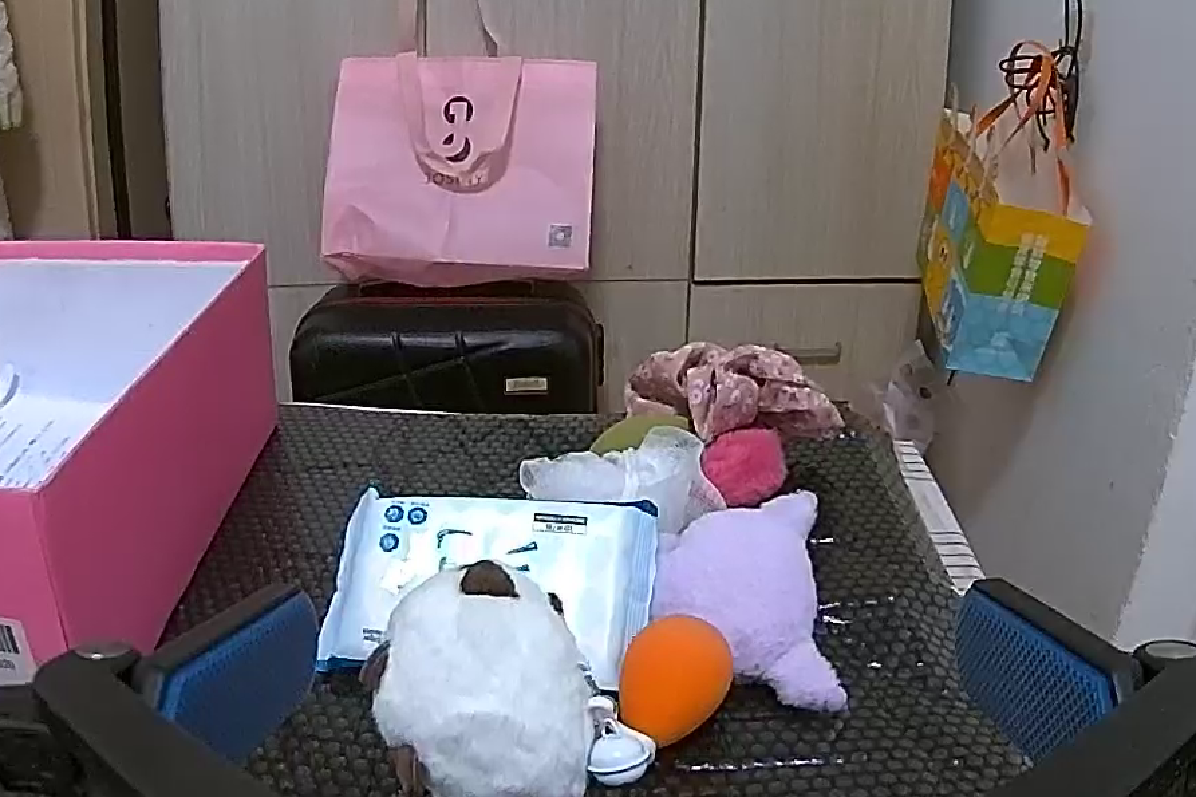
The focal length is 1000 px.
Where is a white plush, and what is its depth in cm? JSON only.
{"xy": [488, 690], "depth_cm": 29.6}
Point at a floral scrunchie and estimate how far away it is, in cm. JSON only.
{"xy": [735, 383], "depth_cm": 48.9}
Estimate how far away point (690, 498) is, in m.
0.451
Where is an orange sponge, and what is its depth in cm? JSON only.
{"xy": [674, 678], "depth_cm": 34.5}
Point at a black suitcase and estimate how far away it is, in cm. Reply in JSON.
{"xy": [445, 348], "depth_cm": 111.5}
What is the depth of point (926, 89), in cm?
130.4
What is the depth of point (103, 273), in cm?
53.9
